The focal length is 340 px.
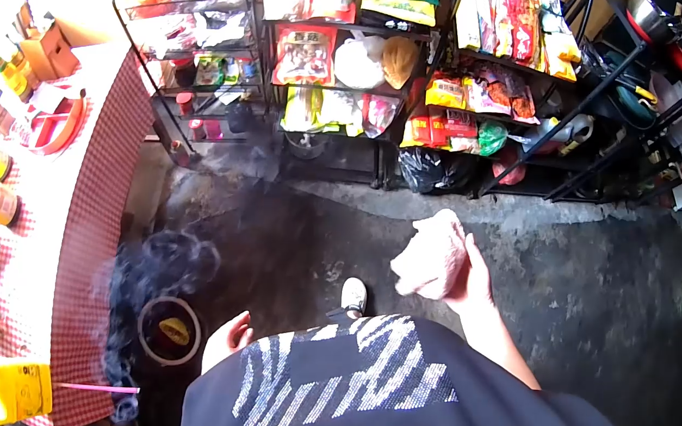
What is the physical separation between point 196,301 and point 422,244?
1130 mm

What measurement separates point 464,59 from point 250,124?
1024 millimetres

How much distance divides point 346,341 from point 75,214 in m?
0.780

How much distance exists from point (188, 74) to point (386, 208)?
41.17 inches

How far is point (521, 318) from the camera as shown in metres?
1.477

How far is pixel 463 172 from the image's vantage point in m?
1.445

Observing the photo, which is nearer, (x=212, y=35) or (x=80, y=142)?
(x=80, y=142)

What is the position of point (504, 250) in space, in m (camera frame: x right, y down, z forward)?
(0.843, 0.192, 1.575)

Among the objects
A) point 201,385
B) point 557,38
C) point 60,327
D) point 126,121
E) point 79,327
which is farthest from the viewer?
point 126,121

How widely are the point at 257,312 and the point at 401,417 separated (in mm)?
1229

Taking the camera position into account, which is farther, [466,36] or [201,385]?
[466,36]

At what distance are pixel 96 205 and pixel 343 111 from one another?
90.5 cm

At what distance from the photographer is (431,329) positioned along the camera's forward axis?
1.062 feet

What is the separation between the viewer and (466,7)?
739mm

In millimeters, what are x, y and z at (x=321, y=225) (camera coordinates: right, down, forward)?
(-89, 57, 1525)

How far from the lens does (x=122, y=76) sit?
0.811 m

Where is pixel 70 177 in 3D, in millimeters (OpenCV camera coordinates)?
(-707, -94, 660)

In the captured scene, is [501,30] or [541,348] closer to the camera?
[501,30]

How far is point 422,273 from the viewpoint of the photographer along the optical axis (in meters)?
0.500

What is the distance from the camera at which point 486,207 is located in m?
1.625

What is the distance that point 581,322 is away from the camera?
1.503 meters

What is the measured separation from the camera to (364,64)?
0.930 meters

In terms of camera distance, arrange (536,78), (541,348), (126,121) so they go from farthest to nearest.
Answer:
(541,348)
(536,78)
(126,121)
